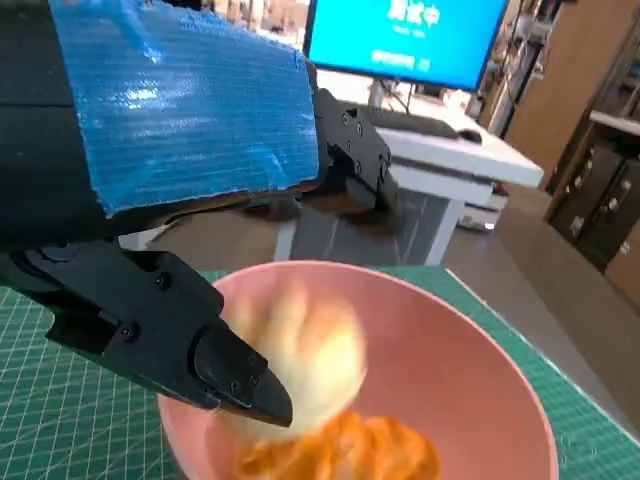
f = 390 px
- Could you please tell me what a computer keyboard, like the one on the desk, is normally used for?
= It is normally used for typing text and commands into a computer.
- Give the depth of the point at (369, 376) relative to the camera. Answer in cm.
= 28.7
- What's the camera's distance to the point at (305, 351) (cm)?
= 16.5
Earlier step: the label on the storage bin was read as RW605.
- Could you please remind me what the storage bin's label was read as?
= The storage bin's label was read as RW605.
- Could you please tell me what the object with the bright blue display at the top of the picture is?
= It is a computer monitor.
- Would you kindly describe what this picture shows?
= A black robotic gripper with blue tape on it is over a pink bowl holding an orange item, with a blurred pale item near its jaws, on a green gridded mat in a workspace with a desk behind.
